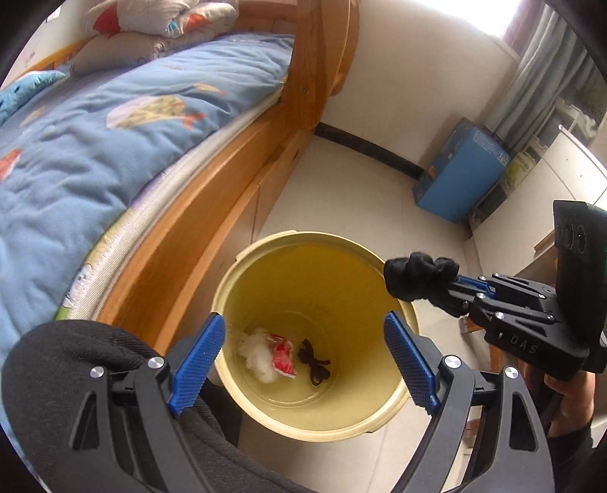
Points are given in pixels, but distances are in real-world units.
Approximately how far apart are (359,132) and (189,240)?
1009 mm

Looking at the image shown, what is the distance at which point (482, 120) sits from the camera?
2.309 ft

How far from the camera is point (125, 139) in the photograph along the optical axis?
0.590 ft

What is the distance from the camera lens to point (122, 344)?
0.307 ft

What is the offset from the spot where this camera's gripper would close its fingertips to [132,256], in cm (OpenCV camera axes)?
(-16.4, -3.2, 4.8)

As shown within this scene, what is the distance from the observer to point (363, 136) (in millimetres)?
1004

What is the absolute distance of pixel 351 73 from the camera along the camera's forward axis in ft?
2.522

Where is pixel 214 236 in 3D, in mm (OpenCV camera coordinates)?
(-138, -26, 339)

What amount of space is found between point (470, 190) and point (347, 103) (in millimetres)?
671

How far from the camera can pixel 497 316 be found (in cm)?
10.0

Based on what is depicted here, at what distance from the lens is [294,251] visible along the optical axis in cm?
34.7

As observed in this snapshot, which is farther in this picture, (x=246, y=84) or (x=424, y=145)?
(x=424, y=145)

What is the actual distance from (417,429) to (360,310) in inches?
16.76

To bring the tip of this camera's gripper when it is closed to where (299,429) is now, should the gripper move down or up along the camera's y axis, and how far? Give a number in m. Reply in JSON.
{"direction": "down", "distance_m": 0.155}

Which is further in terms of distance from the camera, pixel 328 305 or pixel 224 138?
pixel 328 305

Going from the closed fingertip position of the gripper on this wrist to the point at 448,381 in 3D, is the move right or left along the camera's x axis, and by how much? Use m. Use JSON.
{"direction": "right", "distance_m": 0.051}

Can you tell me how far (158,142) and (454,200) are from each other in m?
1.072

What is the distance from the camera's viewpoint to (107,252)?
0.155 metres

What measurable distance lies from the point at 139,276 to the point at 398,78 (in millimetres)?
1092

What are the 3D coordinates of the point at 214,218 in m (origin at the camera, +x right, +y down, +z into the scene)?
(-0.131, -0.051, 0.319)

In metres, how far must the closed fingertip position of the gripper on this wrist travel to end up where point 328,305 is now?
0.347

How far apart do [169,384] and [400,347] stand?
3.73 inches

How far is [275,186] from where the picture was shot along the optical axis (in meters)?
0.603

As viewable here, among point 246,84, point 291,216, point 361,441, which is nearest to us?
point 246,84

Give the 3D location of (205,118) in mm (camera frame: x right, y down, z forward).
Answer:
(-130, -178, 248)

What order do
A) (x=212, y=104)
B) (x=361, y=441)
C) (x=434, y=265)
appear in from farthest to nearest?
(x=361, y=441) → (x=212, y=104) → (x=434, y=265)

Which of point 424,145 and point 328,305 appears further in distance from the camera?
point 424,145
